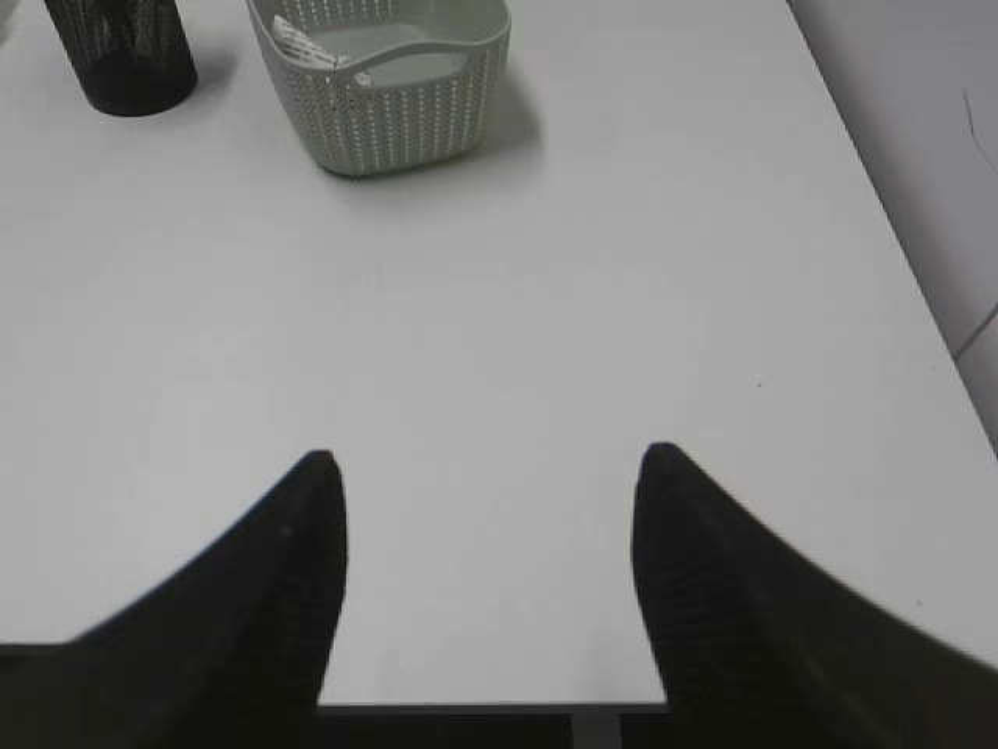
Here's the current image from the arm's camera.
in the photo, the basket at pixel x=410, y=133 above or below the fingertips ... Above.
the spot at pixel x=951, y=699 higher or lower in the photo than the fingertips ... Lower.
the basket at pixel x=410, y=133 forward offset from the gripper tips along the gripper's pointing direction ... 38cm.
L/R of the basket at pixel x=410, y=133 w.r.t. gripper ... Left.
